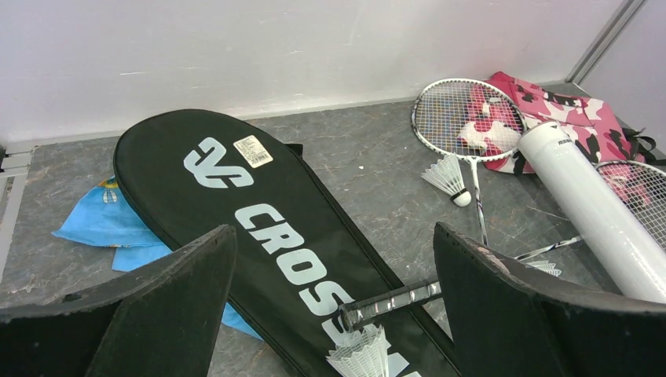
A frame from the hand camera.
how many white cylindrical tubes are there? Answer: there's one white tube.
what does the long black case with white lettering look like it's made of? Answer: some kind of synthetic fabric
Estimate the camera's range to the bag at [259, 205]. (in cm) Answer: Around 44.0 cm
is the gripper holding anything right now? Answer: no, its jaws are open with nothing gripped between them.
